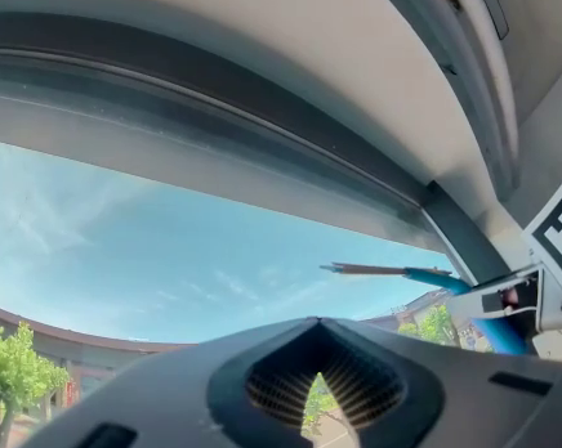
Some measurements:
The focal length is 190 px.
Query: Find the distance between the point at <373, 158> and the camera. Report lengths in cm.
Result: 51.8 cm
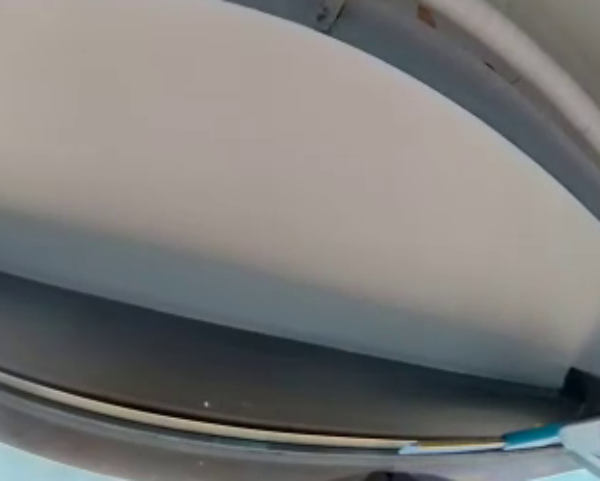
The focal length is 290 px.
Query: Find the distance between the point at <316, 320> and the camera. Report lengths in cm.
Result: 27.5 cm
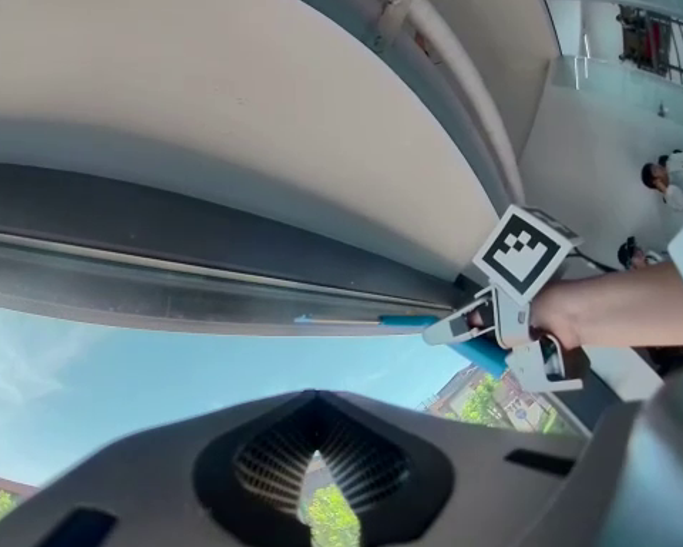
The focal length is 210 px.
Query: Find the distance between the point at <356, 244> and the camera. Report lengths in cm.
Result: 41.3 cm
